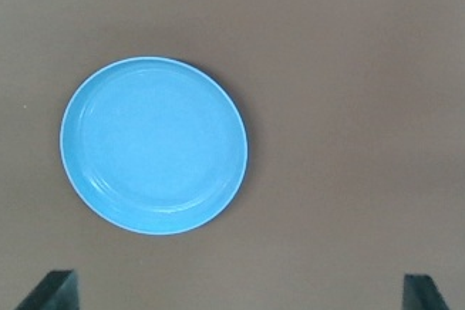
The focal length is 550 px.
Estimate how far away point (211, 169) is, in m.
0.605
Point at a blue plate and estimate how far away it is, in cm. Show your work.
Location: (154, 138)
Endpoints: (61, 145), (246, 145)
Apparent span = 246 − 61 = 185 px
Actual span ≈ 19.8 cm
Distance = focal length × actual span / apparent span = 550 × 19.8 / 185 = 58.9 cm
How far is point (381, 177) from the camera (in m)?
0.615
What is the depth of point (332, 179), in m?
0.615
